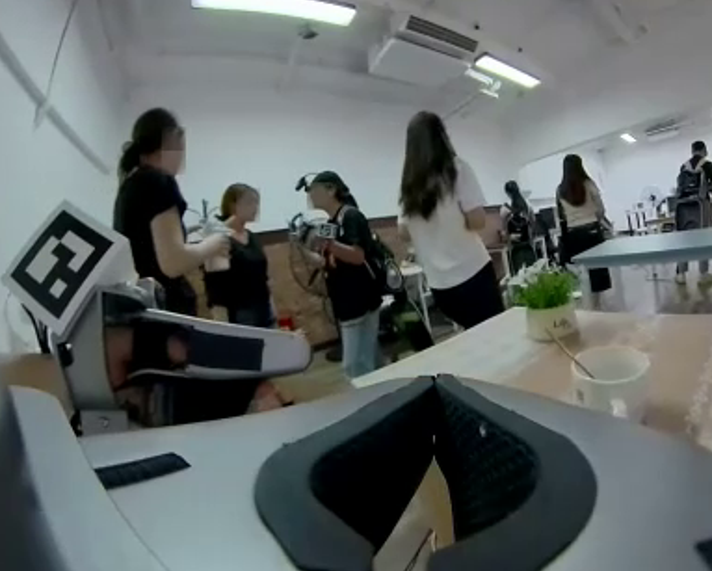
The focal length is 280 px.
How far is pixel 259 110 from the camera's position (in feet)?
8.887

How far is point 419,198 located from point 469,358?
2.500 ft

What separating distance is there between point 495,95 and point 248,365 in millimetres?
3895

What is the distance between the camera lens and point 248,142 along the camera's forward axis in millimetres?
2719

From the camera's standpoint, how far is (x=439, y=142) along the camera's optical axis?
1073 millimetres

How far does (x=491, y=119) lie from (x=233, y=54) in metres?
4.084

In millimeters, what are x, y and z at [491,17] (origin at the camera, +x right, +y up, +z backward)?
(1309, 2896, -1953)

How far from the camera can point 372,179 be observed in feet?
10.704

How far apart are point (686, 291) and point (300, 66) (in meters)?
4.646

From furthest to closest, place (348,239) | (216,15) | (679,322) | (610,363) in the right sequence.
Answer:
(216,15), (348,239), (679,322), (610,363)

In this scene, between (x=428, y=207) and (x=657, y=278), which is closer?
(x=428, y=207)

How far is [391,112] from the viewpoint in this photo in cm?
326.6

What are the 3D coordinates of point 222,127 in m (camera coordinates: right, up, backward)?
(-1.457, 1.547, -2.605)

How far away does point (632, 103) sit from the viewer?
82.02 inches

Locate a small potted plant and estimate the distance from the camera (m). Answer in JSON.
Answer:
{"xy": [547, 302], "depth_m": 0.526}

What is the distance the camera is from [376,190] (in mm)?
3288

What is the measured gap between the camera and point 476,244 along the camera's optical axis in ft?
3.658
